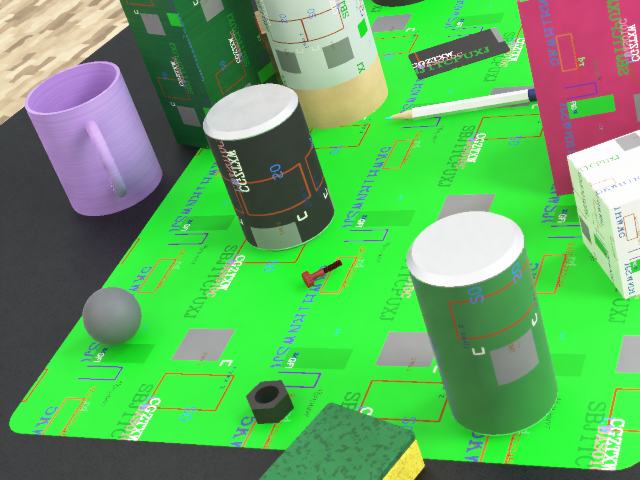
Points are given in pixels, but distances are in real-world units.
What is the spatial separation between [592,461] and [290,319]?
0.26m

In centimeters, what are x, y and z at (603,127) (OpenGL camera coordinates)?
(19.9, 7.9, -86.0)

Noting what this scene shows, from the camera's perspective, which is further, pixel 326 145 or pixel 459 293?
pixel 326 145

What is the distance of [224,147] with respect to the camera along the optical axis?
89.0 centimetres

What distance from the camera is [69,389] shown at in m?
0.88

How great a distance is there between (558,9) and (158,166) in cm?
41.7

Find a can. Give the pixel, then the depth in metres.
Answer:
(269, 166), 0.894 metres

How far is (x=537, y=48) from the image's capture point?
2.722 feet

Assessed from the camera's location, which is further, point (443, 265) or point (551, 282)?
point (551, 282)

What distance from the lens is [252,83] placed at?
3.586 ft

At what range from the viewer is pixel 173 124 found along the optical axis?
3.660 ft

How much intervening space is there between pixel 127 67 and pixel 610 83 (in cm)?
62.1

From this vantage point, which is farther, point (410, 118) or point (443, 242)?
point (410, 118)

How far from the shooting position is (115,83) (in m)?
1.02

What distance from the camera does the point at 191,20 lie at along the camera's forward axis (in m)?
1.02

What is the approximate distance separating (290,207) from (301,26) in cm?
18.5

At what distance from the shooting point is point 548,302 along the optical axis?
2.646 feet

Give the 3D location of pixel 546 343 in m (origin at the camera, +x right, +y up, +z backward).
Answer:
(0.131, -0.060, -0.709)

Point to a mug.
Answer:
[94, 138]
